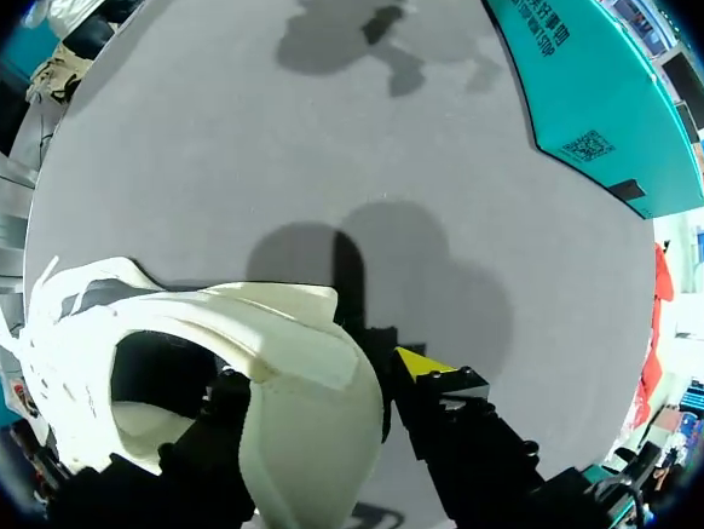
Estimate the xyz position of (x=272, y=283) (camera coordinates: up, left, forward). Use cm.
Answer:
(-1.1, 4.6, 14.6)

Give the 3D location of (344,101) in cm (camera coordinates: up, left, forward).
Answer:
(11.7, 0.5, 15.8)

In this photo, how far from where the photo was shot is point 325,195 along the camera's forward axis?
15.4 cm

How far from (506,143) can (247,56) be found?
0.23 metres

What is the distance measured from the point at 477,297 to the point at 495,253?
0.111 feet

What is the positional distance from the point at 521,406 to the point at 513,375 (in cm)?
3.8

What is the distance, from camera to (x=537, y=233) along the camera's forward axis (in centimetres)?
16.4

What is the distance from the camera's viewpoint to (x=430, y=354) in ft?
0.51

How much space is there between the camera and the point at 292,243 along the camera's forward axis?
0.15 metres

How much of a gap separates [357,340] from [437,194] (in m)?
0.11

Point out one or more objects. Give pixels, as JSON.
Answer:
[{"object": "shoe", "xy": [271, 344]}]

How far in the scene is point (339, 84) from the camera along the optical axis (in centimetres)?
15.9

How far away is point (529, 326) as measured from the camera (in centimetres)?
16.0

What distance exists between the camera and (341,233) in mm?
154

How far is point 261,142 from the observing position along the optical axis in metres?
0.15
